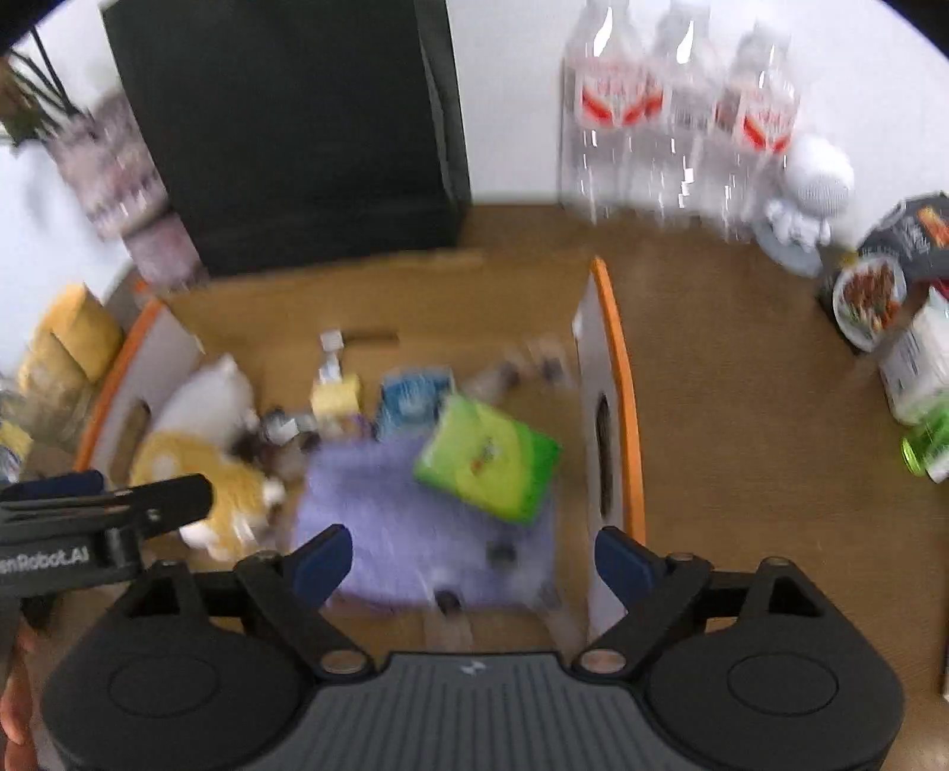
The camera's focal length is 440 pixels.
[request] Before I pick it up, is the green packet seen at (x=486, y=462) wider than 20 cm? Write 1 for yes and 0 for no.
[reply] 0
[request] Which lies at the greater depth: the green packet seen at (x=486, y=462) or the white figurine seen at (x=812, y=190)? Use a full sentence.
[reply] Between the green packet seen at (x=486, y=462) and the white figurine seen at (x=812, y=190), the greater distance from the camera belongs to the white figurine.
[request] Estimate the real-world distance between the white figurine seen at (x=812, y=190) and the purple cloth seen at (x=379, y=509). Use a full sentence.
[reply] The real-world distance between the white figurine seen at (x=812, y=190) and the purple cloth seen at (x=379, y=509) is approximately 42.9 cm.
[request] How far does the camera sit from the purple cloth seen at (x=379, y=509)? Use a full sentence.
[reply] From the viewpoint of this photo, the purple cloth seen at (x=379, y=509) is 23.0 cm away.
